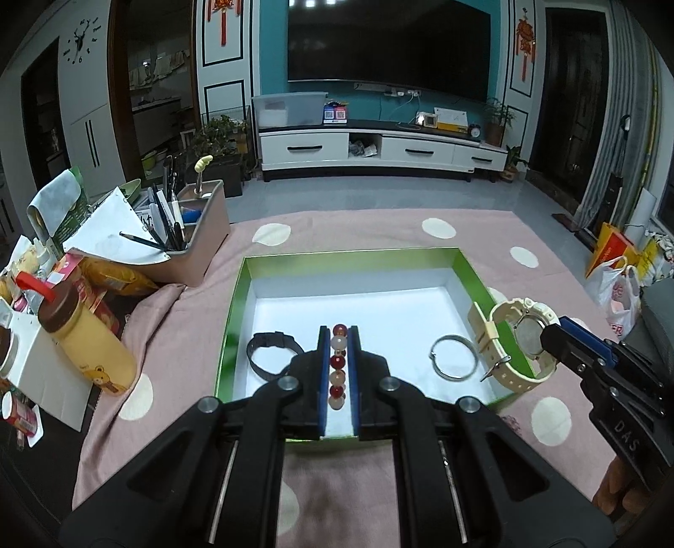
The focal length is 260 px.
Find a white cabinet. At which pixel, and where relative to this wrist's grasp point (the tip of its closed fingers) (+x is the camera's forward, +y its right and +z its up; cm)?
(379,150), offset (157.0, 30.6, 87.1)

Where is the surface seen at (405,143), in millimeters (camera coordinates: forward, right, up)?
(1659, 490, 886)

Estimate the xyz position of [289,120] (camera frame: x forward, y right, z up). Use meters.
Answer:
(1.502, -0.316, 0.971)

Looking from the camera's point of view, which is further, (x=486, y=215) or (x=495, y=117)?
(x=495, y=117)

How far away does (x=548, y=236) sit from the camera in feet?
4.43

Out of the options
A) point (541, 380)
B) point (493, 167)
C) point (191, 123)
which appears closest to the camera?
point (541, 380)

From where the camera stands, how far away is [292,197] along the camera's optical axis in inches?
61.48

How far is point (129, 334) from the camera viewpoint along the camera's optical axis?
259 mm

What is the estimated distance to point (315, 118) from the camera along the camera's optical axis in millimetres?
1529

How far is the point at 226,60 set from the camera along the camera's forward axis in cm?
130.2

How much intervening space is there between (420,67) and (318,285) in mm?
2041

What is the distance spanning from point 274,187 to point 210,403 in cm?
176.0

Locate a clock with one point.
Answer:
(82, 42)

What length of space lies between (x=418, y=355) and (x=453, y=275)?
12.5cm

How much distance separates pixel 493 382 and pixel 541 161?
3.05 metres

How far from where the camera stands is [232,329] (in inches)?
8.90

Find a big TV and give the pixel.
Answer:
(388,42)

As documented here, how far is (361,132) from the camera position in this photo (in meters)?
1.68

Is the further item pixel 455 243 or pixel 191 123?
pixel 191 123

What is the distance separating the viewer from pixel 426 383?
0.810 ft
